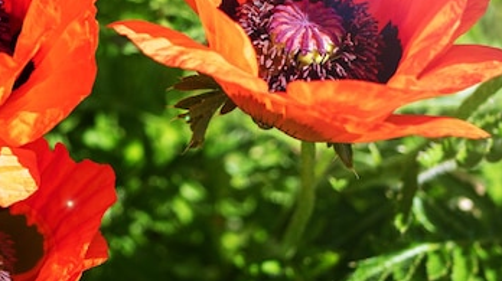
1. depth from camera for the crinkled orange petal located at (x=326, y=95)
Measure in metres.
About 0.408 metres.
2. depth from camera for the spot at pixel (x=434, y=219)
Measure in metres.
About 0.602 metres.
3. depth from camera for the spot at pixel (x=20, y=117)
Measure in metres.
About 0.422 metres.
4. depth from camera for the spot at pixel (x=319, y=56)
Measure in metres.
About 0.475 metres.
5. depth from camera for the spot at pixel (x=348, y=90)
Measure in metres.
About 0.406 metres.
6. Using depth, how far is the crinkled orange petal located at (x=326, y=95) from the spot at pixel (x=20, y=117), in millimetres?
About 83 millimetres.
